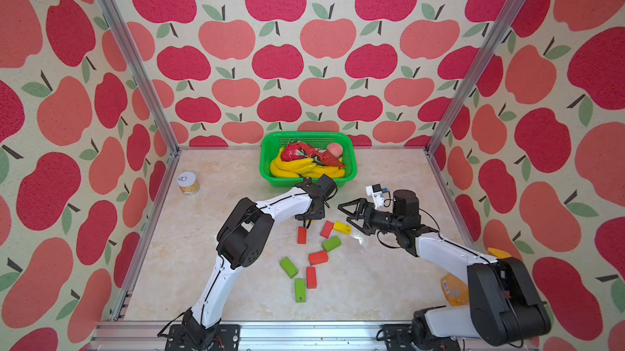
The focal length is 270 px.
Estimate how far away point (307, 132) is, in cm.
116.2
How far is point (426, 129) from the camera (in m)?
1.20
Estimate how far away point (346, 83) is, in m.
1.04
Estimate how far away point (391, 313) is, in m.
0.81
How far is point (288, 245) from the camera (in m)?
0.94
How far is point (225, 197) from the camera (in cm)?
107.1
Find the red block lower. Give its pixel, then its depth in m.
(311, 272), 0.863 m
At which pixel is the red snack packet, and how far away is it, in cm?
(293, 151), 110.4 cm
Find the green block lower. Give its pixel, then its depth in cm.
(300, 290), 82.6 cm
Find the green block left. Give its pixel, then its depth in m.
(287, 264), 0.879 m
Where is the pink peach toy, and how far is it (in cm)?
(336, 148), 113.8 cm
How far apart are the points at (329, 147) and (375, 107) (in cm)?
25.0
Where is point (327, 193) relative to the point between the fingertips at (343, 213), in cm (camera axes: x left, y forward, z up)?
5.5, -3.0, 6.6
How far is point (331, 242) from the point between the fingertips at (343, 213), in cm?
12.8
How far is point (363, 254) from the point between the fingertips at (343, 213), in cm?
17.8
